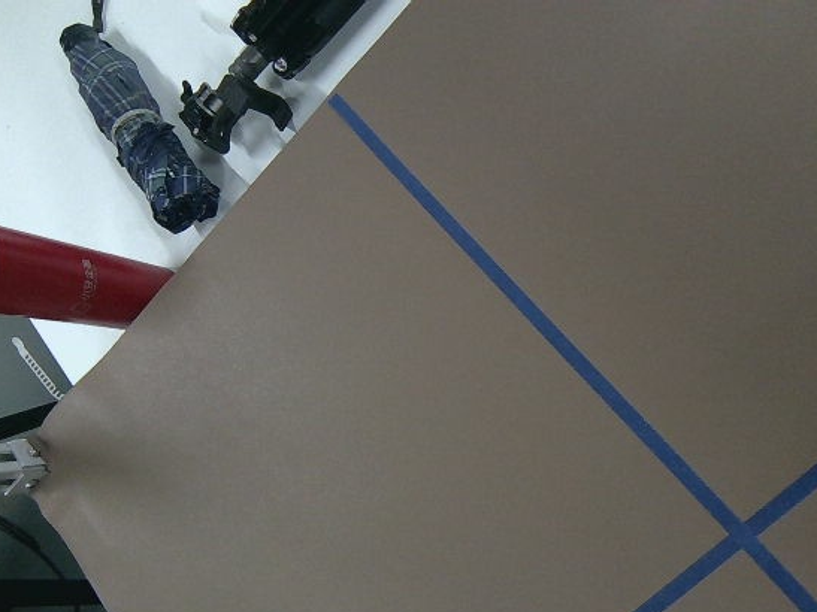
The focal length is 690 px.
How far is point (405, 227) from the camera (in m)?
0.47
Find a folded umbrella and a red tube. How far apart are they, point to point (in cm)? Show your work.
Folded umbrella: pixel (141, 129), depth ~ 62.0 cm
Red tube: pixel (51, 276), depth ~ 51.6 cm
Gap across the image ~ 14.6 cm
Depth gap = 62.0 - 51.6 = 10.4 cm
Distance = sqrt(gap across the image**2 + depth gap**2) = sqrt(14.6**2 + 10.4**2) = 17.9 cm
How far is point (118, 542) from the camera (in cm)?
53.9
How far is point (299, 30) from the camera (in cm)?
58.5
